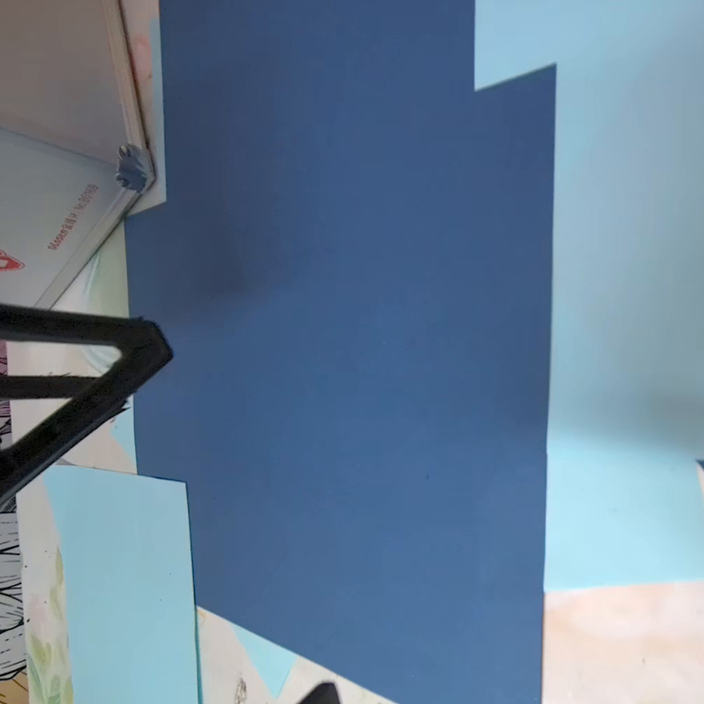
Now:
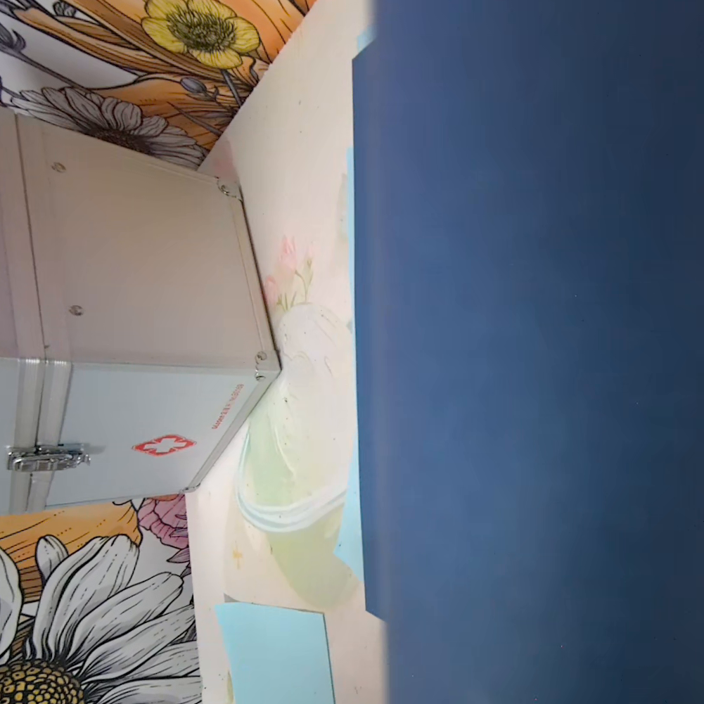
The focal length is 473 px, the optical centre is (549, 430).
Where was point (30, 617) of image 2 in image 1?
out of view
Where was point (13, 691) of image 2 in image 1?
out of view
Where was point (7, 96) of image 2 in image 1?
out of view
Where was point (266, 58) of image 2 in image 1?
out of view
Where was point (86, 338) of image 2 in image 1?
out of view
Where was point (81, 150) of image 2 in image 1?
out of view
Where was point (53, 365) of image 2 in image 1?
out of view
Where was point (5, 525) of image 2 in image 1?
out of view
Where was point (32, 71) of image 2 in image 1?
out of view
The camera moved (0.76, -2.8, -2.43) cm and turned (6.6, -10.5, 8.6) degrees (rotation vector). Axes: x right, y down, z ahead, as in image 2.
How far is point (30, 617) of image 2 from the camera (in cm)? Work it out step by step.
Same point in image 1: out of view, so can't triangulate
Estimated depth ≈ 47.4 cm
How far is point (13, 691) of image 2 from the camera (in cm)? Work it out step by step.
Same point in image 1: out of view, so can't triangulate
Estimated depth ≈ 46.0 cm
